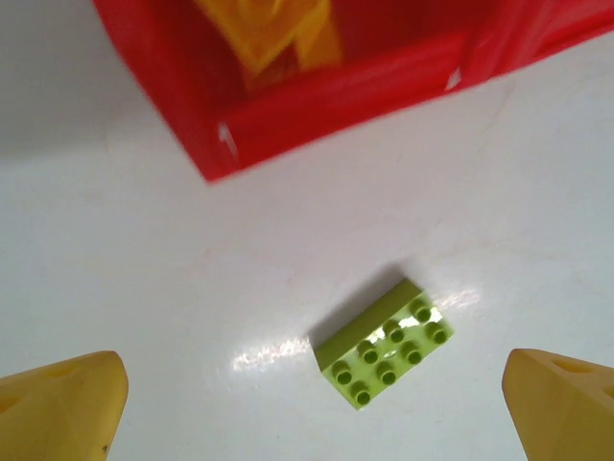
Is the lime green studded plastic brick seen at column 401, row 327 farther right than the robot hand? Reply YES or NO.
YES
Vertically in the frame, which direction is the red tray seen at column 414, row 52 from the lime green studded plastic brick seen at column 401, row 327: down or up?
up
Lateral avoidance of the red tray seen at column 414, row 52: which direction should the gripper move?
left
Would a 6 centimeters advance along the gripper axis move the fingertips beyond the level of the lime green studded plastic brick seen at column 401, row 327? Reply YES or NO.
NO
